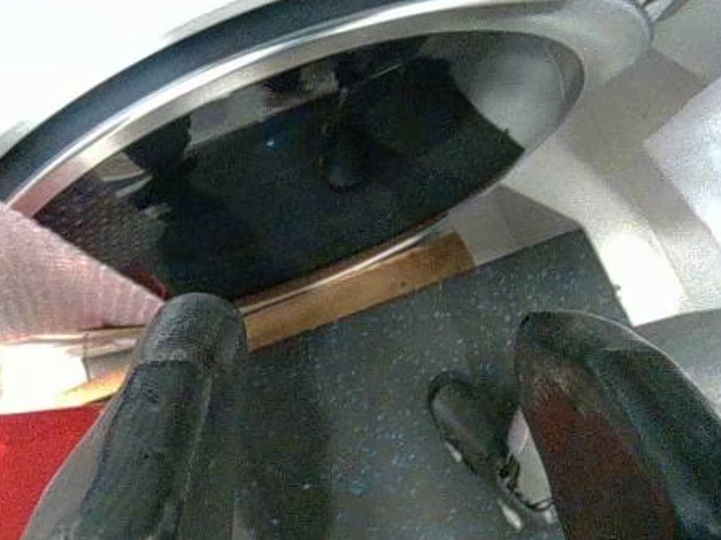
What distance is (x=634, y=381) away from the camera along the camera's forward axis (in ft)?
0.243

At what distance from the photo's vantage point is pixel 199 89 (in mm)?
257

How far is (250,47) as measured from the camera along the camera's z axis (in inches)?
9.95

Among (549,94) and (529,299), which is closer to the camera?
(549,94)

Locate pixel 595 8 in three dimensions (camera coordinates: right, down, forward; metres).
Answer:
(0.110, -0.123, 0.313)

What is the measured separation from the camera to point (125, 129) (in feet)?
0.851

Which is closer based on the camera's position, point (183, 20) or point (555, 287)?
point (183, 20)

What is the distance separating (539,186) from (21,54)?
71.7 centimetres

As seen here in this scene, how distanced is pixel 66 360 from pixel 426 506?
18.13 inches

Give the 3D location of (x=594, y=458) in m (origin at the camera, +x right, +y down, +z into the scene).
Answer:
(0.028, 0.023, 0.079)

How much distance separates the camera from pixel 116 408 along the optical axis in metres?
0.068

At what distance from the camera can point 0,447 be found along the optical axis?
28.8cm

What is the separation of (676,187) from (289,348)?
0.420 meters

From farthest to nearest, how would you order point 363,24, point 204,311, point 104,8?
point 363,24 → point 104,8 → point 204,311

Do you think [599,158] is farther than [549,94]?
Yes

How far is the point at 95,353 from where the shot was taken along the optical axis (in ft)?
2.487

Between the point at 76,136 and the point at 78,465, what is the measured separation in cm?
22.7

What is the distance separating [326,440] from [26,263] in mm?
466

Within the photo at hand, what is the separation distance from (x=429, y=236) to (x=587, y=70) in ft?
1.357

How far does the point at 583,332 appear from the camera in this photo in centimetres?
8.6

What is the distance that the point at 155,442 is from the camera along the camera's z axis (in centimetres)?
6.3

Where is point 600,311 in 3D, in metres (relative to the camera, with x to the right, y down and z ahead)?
(0.284, 0.050, 0.794)

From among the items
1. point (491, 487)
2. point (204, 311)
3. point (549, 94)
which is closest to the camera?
point (204, 311)
